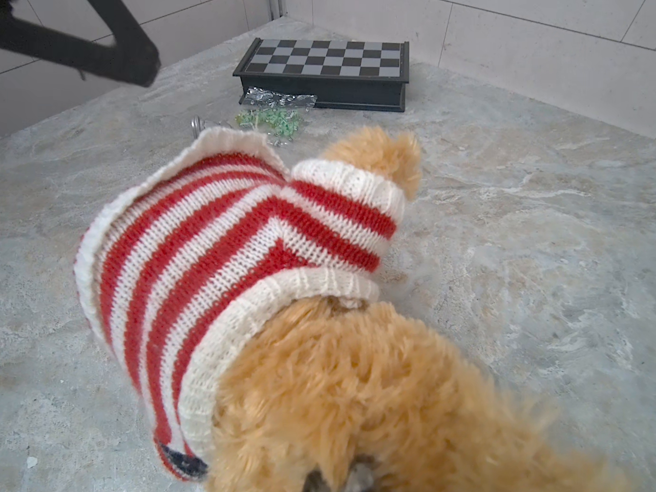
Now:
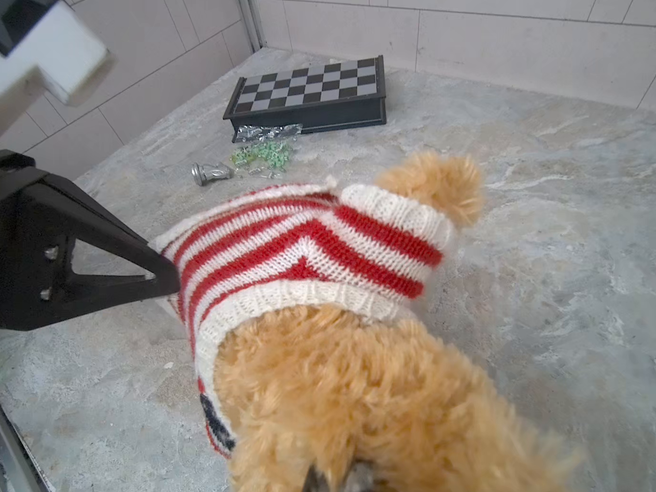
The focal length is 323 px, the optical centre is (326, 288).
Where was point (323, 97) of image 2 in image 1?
[343, 72]
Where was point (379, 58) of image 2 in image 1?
[405, 45]
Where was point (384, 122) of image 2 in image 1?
[402, 109]
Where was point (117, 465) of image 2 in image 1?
[62, 427]
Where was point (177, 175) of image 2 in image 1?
[175, 127]
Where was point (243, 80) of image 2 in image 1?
[259, 41]
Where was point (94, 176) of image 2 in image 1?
[81, 112]
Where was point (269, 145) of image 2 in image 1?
[279, 112]
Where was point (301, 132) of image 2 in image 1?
[314, 104]
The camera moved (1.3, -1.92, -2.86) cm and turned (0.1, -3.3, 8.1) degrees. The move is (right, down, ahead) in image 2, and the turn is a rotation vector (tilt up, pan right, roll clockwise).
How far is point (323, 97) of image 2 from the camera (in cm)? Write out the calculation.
In image 1: (343, 72)
Lens distortion: small, but non-square pixels can throw off triangulation
Estimated depth ≈ 48.4 cm
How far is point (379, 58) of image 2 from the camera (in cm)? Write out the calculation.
In image 1: (405, 45)
Lens distortion: small, but non-square pixels can throw off triangulation
Estimated depth ≈ 51.9 cm
